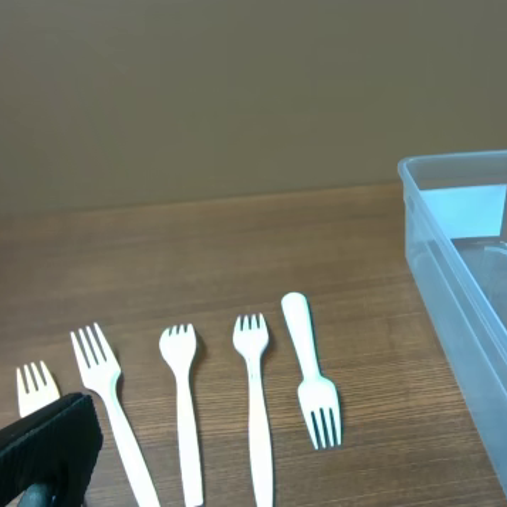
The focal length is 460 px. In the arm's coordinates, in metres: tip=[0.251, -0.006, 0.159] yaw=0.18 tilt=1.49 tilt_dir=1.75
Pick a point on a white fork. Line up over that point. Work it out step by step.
White fork: pixel (98, 365)
Spot straight below the gripper: below the picture
Offset right in the picture ~ -0.180 m
Offset up in the picture ~ 0.196 m
Picture right, in the arm's axes = (cos(yaw), sin(yaw)) = (cos(0.18), sin(0.18)) = (0.984, 0.179)
Picture up, in the arm's axes = (-sin(yaw), cos(yaw)) = (-0.179, 0.984)
Move = offset right * picture right + offset up * picture up = -0.180 * (0.984, 0.179) + 0.196 * (-0.179, 0.984) = (-0.212, 0.161) m
Target = tip + move = (0.251, -0.006) + (-0.212, 0.161) = (0.039, 0.155) m
Length of the move = sqrt((-0.212)**2 + 0.161**2) = 0.266 m
Already lined up (within 0.02 m)? 0.266 >= 0.02, so no
